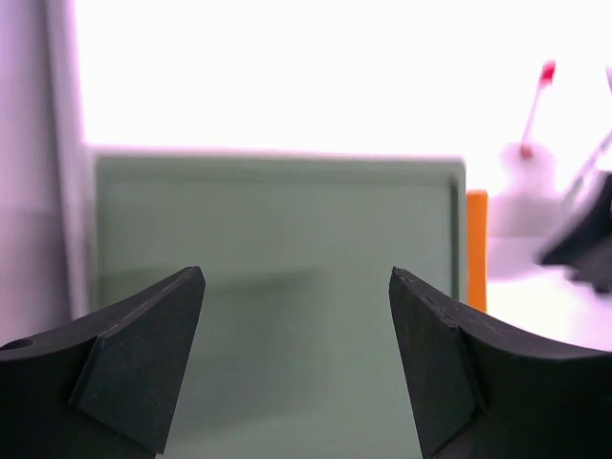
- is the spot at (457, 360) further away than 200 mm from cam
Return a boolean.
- False
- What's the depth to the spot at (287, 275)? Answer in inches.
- It's about 7.9 in away.
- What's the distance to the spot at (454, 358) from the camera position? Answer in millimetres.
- 84 mm.
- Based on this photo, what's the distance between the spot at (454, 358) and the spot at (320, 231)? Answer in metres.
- Approximately 0.126 m.
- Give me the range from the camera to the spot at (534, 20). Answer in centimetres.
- 47.1 cm, roughly.
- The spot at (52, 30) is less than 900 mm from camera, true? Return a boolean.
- True
